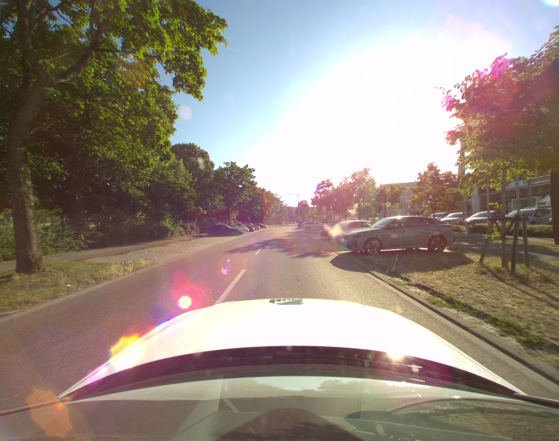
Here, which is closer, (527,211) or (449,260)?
(449,260)

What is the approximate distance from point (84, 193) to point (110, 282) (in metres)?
17.0

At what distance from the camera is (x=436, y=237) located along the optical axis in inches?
338

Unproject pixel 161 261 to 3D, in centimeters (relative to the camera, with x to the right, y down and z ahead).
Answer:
(-522, 180, 894)

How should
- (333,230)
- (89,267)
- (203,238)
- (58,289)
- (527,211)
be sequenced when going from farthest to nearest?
(203,238), (527,211), (333,230), (89,267), (58,289)

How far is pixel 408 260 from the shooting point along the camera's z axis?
700 centimetres

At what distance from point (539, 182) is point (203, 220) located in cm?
4229

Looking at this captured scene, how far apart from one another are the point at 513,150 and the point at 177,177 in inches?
1125

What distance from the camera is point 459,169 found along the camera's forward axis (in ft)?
17.0

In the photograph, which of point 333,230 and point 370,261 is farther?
point 333,230

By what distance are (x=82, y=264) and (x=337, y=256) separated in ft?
32.8

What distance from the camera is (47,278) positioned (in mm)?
6158

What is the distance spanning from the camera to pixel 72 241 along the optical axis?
12.4 metres

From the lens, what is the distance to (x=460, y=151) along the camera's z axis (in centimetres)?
630

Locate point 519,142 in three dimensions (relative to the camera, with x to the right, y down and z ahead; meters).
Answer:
(6.13, -1.96, 5.42)

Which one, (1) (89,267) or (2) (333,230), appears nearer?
(1) (89,267)

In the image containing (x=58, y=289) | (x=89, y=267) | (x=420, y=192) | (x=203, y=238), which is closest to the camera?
(x=58, y=289)

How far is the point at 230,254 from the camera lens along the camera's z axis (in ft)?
33.7

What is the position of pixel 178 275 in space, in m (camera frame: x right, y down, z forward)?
(-3.18, 1.70, 6.38)

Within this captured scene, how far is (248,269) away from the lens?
22.2ft

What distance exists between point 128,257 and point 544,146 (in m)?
17.5

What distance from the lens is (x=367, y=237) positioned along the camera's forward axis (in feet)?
28.2

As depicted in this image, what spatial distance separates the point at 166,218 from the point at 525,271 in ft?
86.5
